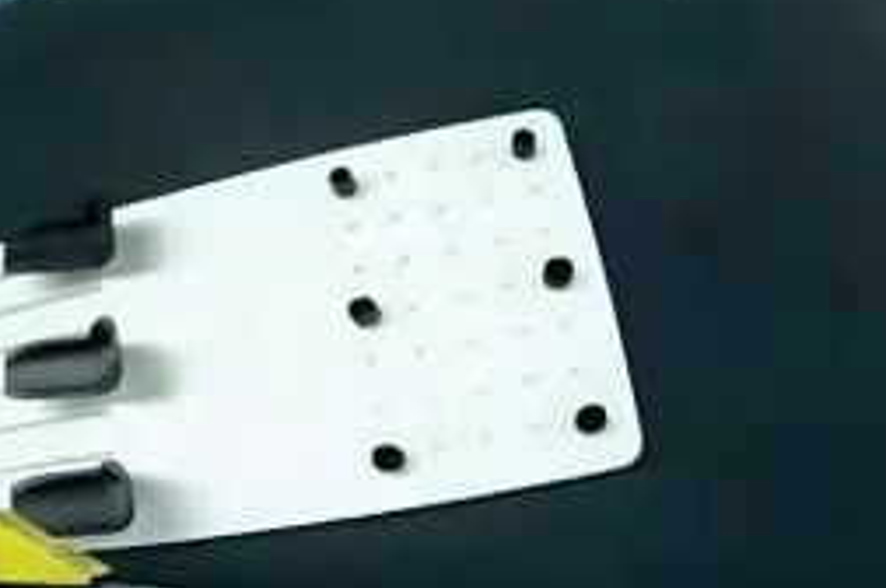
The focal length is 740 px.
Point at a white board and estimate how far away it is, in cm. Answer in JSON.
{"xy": [250, 414], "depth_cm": 30.7}
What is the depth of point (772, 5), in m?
0.31
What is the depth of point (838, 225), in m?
0.28
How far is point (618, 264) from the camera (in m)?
0.30
